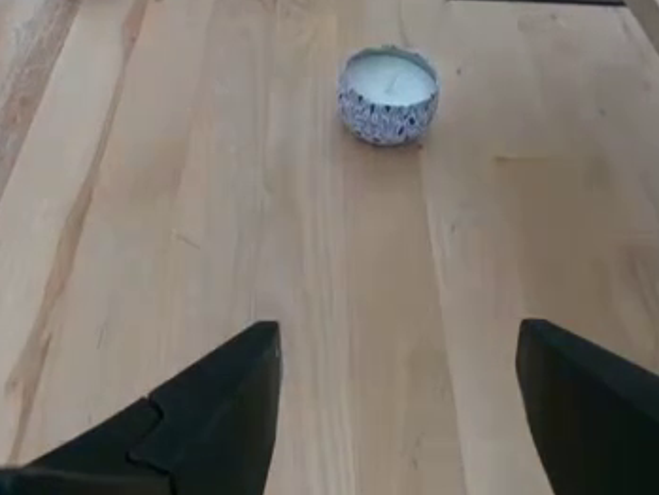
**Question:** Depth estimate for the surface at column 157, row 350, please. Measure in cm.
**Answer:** 28.5 centimeters or so.

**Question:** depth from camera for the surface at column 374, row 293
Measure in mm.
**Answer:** 313 millimeters or so.

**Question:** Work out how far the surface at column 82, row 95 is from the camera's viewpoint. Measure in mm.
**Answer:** 383 millimeters or so.

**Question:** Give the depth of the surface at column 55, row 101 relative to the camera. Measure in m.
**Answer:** Maybe 0.379 meters.

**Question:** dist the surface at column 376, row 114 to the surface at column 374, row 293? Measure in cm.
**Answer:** It comes to 10.8 centimeters.

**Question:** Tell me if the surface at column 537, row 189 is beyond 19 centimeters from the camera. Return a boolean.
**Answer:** true

